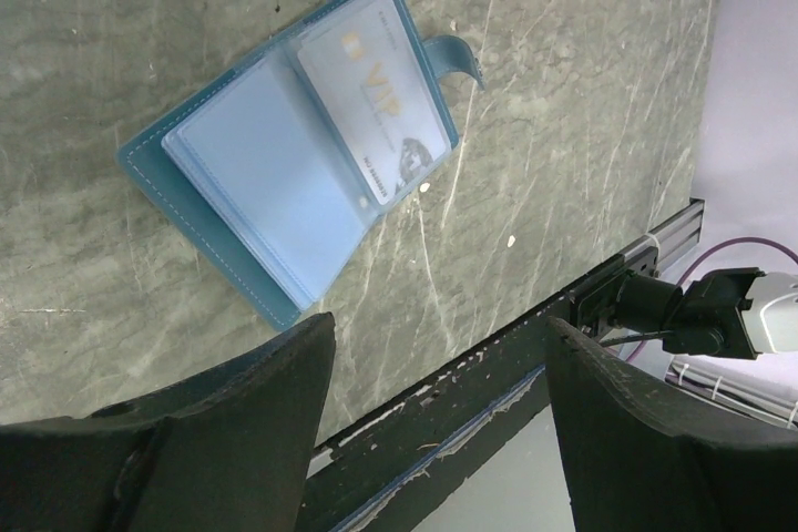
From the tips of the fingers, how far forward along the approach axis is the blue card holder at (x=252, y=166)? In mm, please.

71 millimetres.

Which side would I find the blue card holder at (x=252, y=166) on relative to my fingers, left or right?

Left, no doubt.

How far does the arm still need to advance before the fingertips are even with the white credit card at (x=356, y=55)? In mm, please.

Approximately 136 millimetres.

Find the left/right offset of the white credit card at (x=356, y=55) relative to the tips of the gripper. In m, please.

0.043 metres to the left, approximately.

